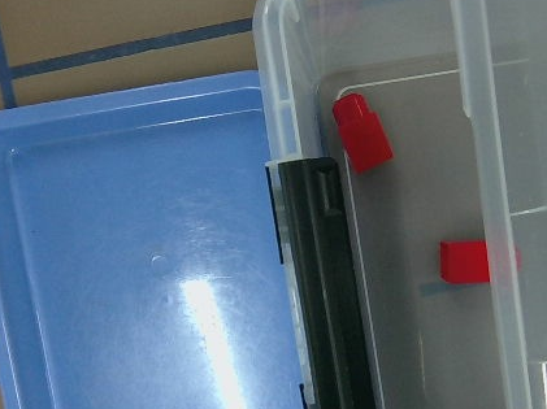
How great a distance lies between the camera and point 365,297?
0.481 meters

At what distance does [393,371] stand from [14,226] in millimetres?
328

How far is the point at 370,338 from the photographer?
48.2cm

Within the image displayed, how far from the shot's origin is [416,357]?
480 millimetres

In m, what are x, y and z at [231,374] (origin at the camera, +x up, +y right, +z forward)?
(-0.140, -0.034, 0.495)

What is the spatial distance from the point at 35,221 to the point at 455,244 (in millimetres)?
336

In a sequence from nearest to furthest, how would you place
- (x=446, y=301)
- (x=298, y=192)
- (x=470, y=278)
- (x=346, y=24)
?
1. (x=298, y=192)
2. (x=346, y=24)
3. (x=470, y=278)
4. (x=446, y=301)

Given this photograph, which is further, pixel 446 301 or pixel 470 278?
pixel 446 301

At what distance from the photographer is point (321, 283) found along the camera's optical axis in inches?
12.44

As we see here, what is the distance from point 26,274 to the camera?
0.505 meters

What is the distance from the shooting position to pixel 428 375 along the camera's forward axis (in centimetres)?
47.9

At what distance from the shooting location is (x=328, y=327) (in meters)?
0.316

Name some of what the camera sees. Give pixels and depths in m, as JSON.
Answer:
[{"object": "red block", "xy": [363, 133], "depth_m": 0.448}]

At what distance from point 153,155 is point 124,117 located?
1.47 inches

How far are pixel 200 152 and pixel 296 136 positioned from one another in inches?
7.45

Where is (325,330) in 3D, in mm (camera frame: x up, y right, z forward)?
(-67, 28, 316)

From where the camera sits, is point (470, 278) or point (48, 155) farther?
point (48, 155)

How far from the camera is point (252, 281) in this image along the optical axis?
0.493m
